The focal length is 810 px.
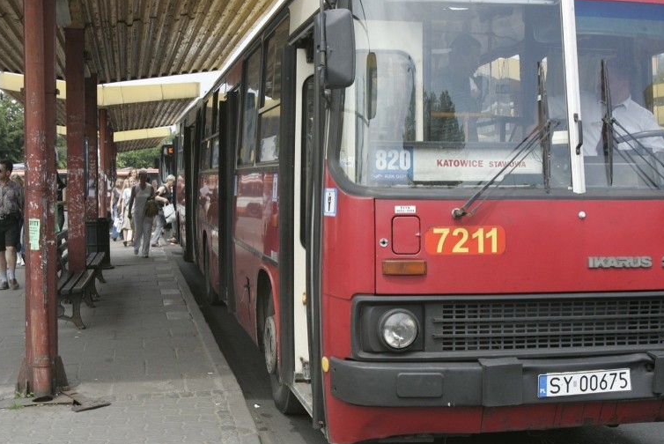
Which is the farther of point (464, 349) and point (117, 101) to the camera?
point (117, 101)

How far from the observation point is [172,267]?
1561 centimetres

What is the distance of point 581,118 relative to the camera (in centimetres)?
423

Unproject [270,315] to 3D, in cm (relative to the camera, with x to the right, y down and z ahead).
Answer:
(-47, 73, 624)

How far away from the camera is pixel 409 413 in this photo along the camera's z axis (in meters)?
4.09

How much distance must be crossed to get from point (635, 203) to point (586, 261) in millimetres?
418

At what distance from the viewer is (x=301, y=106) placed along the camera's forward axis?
5.35 m

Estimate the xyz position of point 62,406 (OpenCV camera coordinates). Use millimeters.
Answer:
(-2079, 1426, 6185)

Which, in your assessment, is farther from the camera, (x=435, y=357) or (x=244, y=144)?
(x=244, y=144)

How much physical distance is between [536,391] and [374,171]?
1.37m

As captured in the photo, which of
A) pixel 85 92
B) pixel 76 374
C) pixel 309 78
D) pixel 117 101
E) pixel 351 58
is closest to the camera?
pixel 351 58

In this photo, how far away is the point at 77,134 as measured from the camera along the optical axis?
11421 mm

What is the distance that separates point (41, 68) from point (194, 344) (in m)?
3.25

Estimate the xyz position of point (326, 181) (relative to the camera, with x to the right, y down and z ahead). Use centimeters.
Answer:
(-3, -22, 428)

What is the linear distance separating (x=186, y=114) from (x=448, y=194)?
12.9 meters

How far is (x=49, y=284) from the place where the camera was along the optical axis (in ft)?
21.2

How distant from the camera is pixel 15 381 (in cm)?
690

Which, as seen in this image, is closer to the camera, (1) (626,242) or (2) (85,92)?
(1) (626,242)

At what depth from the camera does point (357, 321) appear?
404 centimetres

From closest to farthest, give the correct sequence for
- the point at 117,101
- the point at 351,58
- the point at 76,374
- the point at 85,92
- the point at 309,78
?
the point at 351,58
the point at 309,78
the point at 76,374
the point at 85,92
the point at 117,101

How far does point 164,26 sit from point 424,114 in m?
8.22

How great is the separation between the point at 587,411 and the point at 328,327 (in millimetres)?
1427

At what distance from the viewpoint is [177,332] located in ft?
29.1
